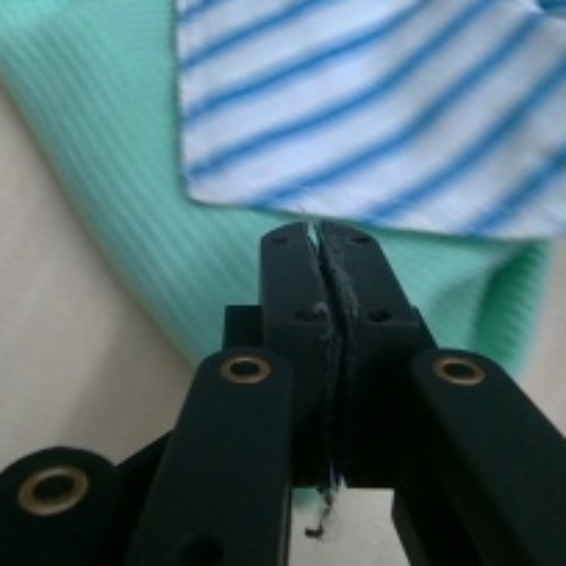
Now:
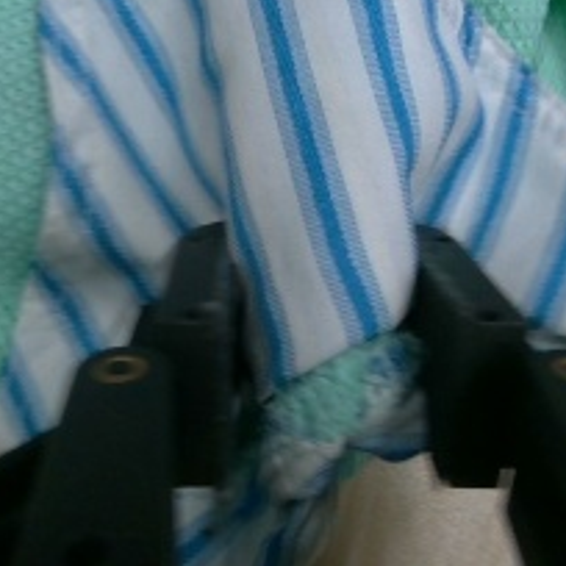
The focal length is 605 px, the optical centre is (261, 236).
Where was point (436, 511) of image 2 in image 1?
hidden
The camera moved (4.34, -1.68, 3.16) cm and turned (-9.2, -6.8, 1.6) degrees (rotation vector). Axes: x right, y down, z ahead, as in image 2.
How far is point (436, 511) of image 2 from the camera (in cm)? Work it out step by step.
Match in image 1: hidden, so can't triangulate
Depth by eye ≈ 10.8 cm
